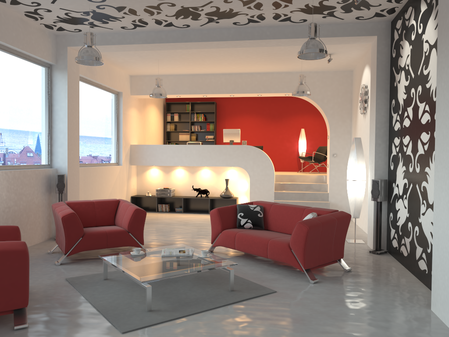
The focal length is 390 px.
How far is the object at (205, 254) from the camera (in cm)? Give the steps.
Edge pixels: (197, 255), (211, 256)
Real span ≈ 16.3 cm
Span in the image = √((211 - 197)² + (256 - 255)²) = 14 px
Distance from the camera = focal length × real span / span in the image = 390 × 16.3 / 14 = 454.1 cm
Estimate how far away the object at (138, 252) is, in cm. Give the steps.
Edge pixels: (130, 252), (144, 252)
Real span ≈ 16.6 cm
Span in the image = 144 - 130 = 14 px
Distance from the camera = focal length × real span / span in the image = 390 × 16.6 / 14 = 462.4 cm
